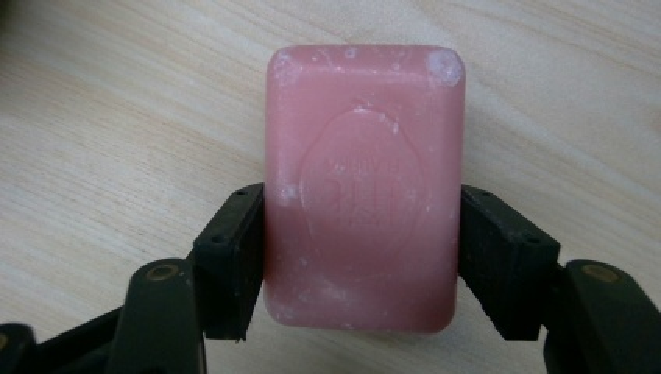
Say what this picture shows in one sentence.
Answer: A black two-fingered gripper has its jaws on either side of a pink bar of soap above a pale wood-grain surface.
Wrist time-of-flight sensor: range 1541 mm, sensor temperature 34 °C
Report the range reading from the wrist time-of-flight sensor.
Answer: 1541 mm
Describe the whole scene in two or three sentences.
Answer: A pink, rounded rectangular bar of soap sits between the two black jaws of a gripper. The soap has a faint oval imprint on its face and some whitish marks. Behind it is a light surface with a wood-grain pattern.
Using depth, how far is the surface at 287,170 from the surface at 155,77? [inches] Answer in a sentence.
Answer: The real-world distance between the surface at 287,170 and the surface at 155,77 is approximately 2.8 inches.
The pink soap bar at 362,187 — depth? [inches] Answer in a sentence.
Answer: Looking through the camera, the pink soap bar at 362,187 is about 3.2 inches away.
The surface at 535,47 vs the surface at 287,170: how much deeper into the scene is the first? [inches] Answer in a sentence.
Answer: How much farther the surface at 535,47 is than the surface at 287,170 from the camera: 1.1 inches.
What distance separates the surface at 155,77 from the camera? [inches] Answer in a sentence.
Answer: The distance between the camera and the surface at 155,77 comes out to 4.7 inches.
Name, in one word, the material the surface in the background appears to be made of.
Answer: Wood
